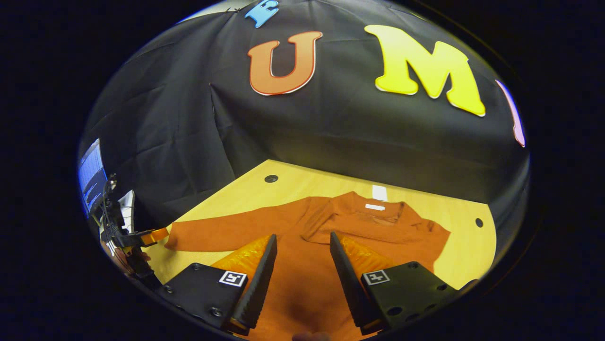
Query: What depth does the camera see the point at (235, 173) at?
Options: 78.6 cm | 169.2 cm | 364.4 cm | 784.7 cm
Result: 78.6 cm
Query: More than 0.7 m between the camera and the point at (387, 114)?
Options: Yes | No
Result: No
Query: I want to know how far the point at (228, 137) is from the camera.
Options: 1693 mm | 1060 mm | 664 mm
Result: 664 mm
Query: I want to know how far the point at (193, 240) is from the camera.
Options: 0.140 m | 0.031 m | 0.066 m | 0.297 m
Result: 0.297 m
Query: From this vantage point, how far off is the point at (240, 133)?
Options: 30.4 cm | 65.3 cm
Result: 65.3 cm
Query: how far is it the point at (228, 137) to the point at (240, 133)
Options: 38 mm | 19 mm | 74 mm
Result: 74 mm
